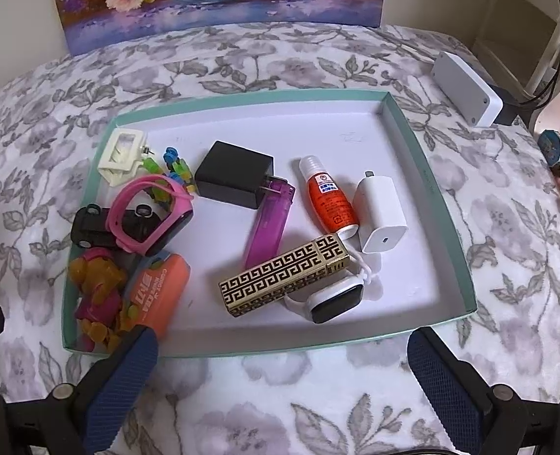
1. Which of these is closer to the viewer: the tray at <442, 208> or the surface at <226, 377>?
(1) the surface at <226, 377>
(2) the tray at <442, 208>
(1)
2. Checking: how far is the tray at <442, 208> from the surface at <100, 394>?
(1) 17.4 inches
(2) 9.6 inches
(2)
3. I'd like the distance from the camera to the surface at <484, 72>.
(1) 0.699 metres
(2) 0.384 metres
(2)
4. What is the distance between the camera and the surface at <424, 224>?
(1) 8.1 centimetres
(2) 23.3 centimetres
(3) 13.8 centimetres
(2)
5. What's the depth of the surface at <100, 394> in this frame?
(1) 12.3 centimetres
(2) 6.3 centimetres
(2)
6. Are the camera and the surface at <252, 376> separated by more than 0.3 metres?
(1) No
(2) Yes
(1)
